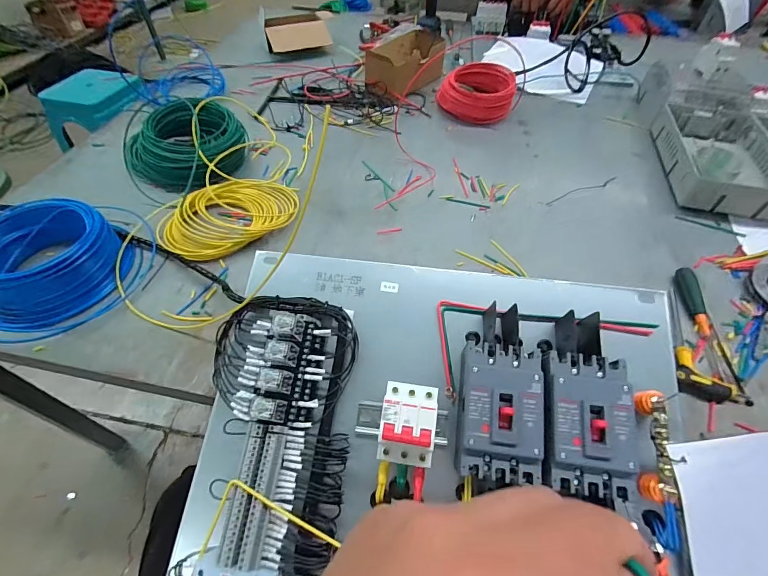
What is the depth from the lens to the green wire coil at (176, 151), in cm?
74.0
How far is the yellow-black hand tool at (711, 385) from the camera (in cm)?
46.9
